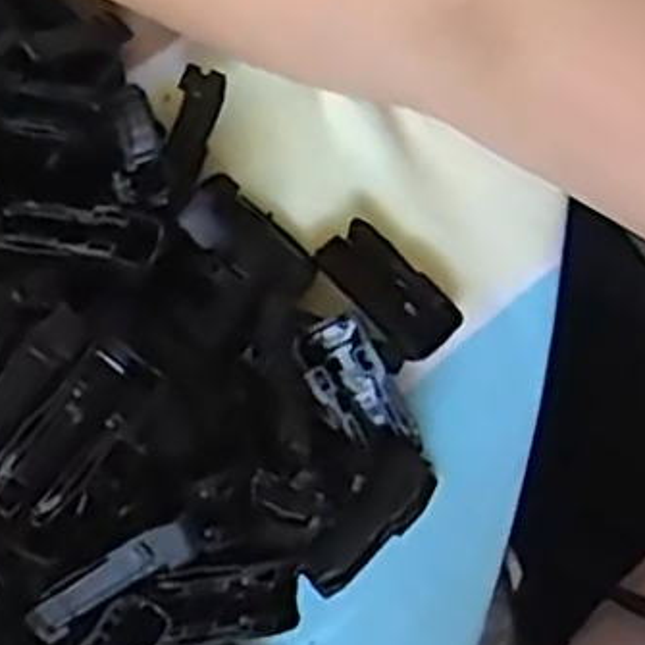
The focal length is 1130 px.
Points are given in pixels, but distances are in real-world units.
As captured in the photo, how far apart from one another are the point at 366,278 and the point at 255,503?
7.8 cm

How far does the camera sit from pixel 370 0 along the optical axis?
0.331m

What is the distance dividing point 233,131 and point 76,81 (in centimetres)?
5.8

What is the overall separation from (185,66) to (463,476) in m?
0.158

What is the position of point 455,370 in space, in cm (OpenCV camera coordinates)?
(4.1, 1.5, 35.7)

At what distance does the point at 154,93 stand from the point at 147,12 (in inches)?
1.08

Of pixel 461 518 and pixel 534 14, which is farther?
pixel 461 518

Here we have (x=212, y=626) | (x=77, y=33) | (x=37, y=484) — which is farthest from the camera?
(x=77, y=33)

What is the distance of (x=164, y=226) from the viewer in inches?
12.14

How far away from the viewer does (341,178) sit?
14.34 inches

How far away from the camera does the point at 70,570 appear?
269 mm

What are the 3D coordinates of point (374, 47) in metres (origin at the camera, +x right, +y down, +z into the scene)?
(0.016, -0.084, 0.339)

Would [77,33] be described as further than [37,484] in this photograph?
Yes

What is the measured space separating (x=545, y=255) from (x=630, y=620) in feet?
0.367

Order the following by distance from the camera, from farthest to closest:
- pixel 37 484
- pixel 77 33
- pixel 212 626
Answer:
1. pixel 77 33
2. pixel 212 626
3. pixel 37 484

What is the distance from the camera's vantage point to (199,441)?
0.296 metres

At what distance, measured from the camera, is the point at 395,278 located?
0.350m

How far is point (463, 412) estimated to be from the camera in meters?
0.357

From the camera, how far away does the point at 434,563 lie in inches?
13.79

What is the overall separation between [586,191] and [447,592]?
0.127 meters

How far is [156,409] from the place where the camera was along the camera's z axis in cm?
29.3

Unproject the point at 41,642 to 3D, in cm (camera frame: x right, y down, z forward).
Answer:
(-6.8, 7.6, 27.9)

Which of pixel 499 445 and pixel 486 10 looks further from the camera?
pixel 499 445
